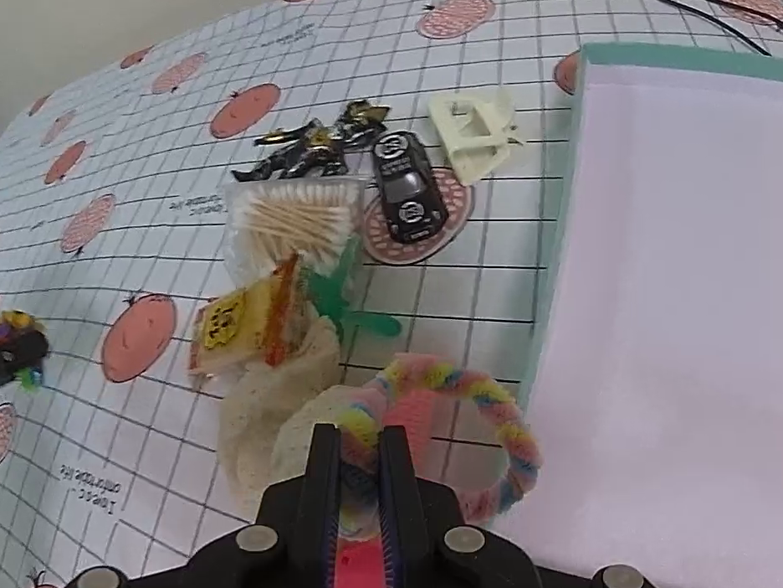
If the aim is to nudge the yellow snack packet at (243,330) so it ends up further from the black toy car at (406,196), should the gripper contact the yellow snack packet at (243,330) on its right or left side from the camera's perspective? Answer in JSON. -> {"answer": "right"}
Which would survive longer if the image were gradually cropped from the right: the black toy car at (406,196) or the yellow snack packet at (243,330)? Answer in JSON. -> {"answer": "the yellow snack packet"}
